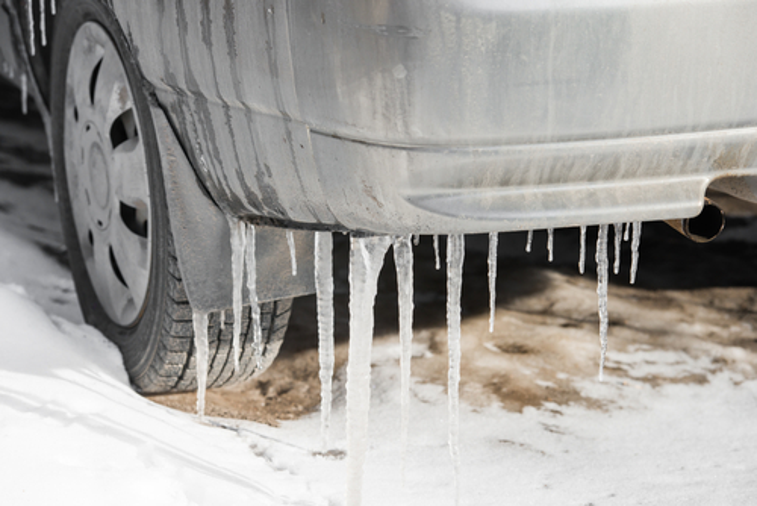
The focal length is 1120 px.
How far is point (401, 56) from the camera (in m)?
1.059
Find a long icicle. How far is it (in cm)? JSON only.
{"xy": [406, 332], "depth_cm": 128.4}
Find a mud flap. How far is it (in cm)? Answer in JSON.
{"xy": [215, 238], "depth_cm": 136.8}
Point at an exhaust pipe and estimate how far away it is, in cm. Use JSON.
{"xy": [701, 223], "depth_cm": 125.8}
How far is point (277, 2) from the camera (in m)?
1.098
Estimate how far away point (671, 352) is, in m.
1.864
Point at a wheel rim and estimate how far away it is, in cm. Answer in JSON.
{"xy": [106, 174], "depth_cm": 155.0}
